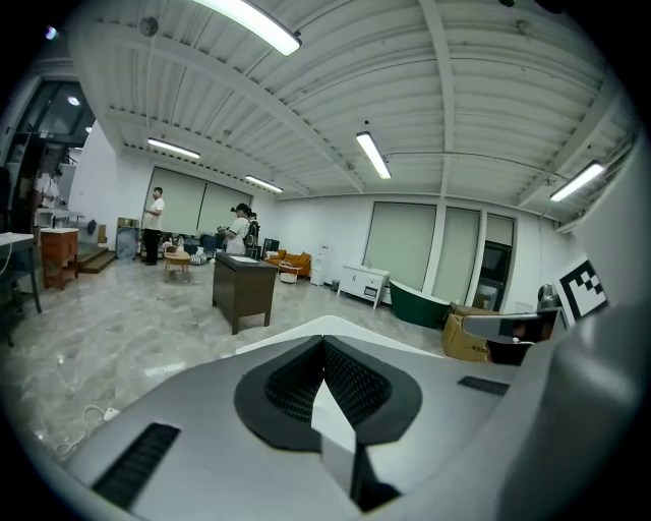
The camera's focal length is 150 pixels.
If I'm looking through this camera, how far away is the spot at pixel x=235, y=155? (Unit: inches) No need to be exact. 106 in
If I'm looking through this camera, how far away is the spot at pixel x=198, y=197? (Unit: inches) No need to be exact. 146 in
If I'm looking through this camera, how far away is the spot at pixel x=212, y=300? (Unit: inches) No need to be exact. 76 in
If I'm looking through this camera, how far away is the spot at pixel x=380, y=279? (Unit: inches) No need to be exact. 119 in
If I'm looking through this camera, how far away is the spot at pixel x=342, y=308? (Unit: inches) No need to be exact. 110 in
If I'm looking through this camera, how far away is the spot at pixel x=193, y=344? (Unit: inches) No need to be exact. 41 in
